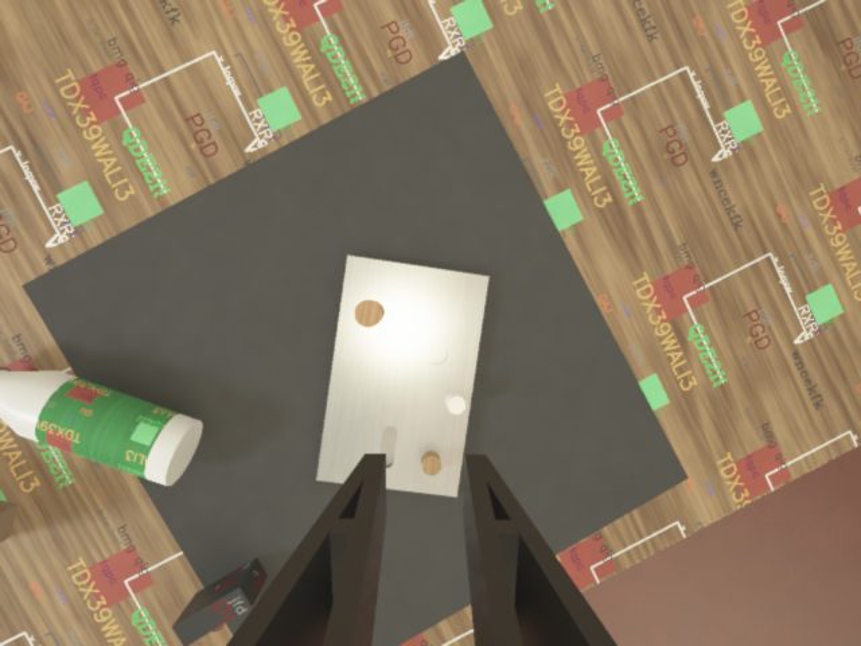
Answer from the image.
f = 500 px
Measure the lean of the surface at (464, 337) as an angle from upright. Around 90°.
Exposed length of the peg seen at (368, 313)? Around 5.4 cm.
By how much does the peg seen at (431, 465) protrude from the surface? Around 1.4 cm.
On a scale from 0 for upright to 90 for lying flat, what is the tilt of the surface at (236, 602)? Around 90°.
